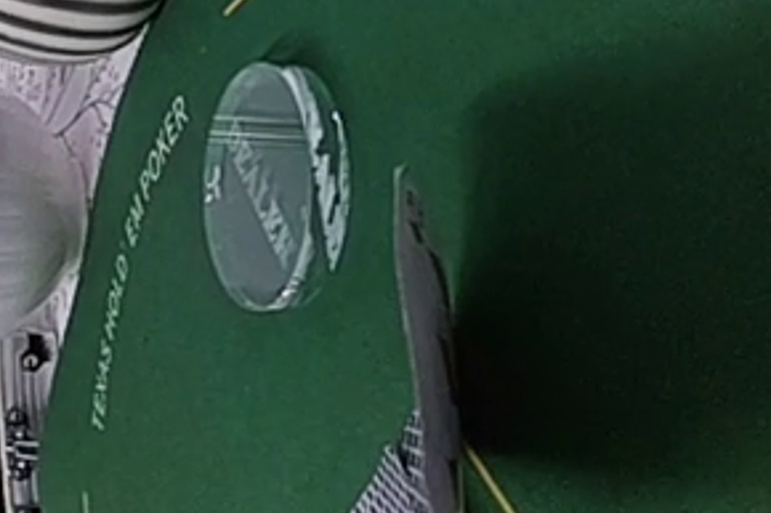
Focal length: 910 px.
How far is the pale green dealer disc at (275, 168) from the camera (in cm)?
21.4
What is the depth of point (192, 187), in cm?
26.9
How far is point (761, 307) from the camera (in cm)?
11.4
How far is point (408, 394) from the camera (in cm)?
17.5
